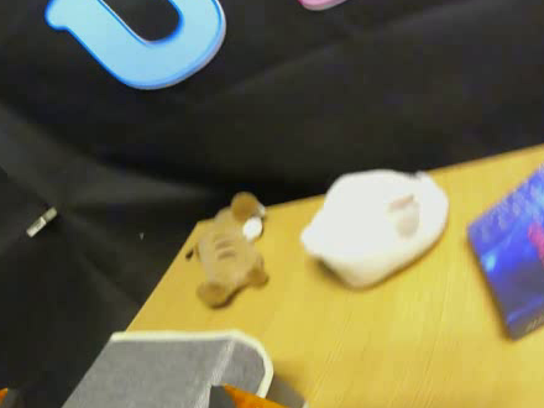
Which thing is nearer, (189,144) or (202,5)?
(202,5)

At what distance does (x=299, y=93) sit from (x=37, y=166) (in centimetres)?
78.9

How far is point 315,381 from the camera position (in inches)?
17.76

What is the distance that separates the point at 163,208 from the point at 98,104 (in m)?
0.356

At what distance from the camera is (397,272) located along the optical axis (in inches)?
21.13

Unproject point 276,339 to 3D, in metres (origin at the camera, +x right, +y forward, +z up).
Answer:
(0.016, 0.546, -0.213)

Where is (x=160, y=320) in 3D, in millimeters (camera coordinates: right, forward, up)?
(-204, 725, -257)

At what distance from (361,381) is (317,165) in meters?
0.482

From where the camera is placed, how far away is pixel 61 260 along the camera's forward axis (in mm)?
1027

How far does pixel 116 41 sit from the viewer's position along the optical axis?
0.710 metres

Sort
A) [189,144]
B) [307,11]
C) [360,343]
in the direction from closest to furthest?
[360,343] < [307,11] < [189,144]

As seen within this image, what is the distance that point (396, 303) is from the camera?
49.6 cm

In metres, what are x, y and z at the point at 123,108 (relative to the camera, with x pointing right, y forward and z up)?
(-0.315, 0.834, 0.249)

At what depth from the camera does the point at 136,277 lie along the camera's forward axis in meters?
1.104

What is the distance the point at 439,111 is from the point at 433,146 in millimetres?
74

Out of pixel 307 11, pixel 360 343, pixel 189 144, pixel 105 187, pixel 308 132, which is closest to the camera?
pixel 360 343

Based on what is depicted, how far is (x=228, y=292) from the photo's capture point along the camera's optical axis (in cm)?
63.0

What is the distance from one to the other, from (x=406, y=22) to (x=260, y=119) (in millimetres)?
352

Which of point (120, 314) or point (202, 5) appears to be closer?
point (202, 5)

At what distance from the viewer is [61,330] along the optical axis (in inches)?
37.29

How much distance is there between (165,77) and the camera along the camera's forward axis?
749 mm

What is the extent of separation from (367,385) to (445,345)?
0.102m

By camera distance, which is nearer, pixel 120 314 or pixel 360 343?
pixel 360 343
